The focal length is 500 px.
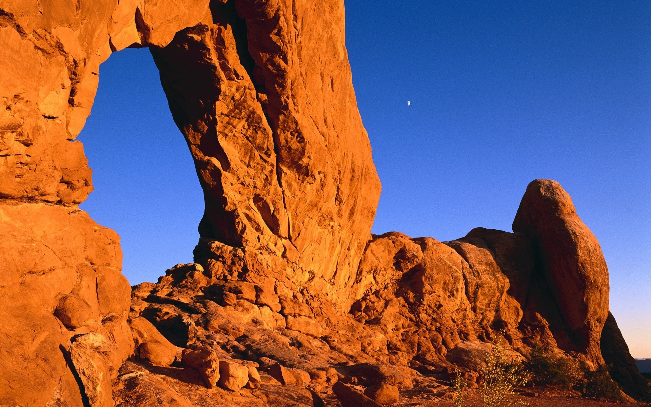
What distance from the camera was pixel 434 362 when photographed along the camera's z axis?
19703 mm

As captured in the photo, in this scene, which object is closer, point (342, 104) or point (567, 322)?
point (342, 104)

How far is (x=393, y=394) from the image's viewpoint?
1102cm

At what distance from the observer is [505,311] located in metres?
25.1

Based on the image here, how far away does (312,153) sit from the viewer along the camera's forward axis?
676 inches

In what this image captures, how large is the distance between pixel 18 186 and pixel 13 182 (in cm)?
11

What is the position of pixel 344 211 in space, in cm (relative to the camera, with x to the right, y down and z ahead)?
(78, 31, 2031)

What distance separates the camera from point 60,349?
20.6ft

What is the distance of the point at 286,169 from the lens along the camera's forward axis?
55.6 ft

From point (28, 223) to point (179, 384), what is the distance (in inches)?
141

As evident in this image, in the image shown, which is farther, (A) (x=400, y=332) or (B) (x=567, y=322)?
(B) (x=567, y=322)

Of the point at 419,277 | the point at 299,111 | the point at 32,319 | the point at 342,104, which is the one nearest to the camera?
the point at 32,319

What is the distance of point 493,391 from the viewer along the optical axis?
11.9 metres

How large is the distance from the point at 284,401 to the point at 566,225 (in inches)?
826

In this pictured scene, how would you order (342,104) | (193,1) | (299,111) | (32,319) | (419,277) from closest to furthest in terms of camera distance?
(32,319)
(193,1)
(299,111)
(342,104)
(419,277)

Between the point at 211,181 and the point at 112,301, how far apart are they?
7894mm

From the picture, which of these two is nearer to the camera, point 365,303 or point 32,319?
point 32,319

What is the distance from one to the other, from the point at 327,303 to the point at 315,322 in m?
2.49

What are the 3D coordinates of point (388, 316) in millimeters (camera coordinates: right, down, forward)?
(2668, 4822, 21297)

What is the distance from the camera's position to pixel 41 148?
21.9ft

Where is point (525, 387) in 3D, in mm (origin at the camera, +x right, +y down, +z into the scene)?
(7092, 6526, 17750)

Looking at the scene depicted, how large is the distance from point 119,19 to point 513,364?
1721cm

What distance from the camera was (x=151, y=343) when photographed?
917 centimetres
